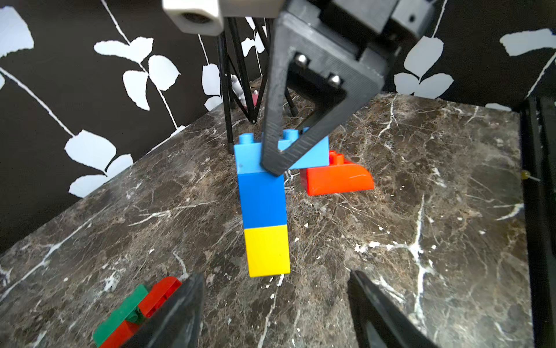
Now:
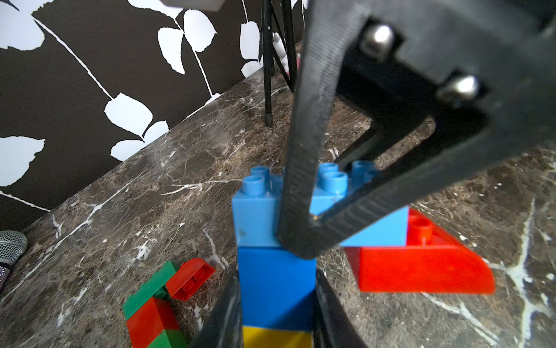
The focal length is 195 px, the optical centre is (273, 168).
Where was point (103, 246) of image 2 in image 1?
[64, 285]
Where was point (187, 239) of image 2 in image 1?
[157, 264]
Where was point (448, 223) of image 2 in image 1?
[371, 218]
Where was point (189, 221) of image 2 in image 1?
[159, 246]
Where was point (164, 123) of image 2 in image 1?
[128, 156]
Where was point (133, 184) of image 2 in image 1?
[97, 219]
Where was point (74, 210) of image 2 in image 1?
[26, 254]
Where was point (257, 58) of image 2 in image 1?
[219, 94]
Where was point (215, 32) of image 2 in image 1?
[178, 73]
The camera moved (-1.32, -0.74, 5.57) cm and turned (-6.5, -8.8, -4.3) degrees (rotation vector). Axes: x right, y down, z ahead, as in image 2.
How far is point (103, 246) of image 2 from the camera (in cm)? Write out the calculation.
Same point in image 1: (64, 285)
Lens distortion: small, but non-square pixels can throw off triangulation
Estimated depth: about 31.5 cm
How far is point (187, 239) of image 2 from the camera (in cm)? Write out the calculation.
Same point in image 1: (157, 264)
Lens distortion: small, but non-square pixels can throw off triangulation
Estimated depth: about 29.2 cm
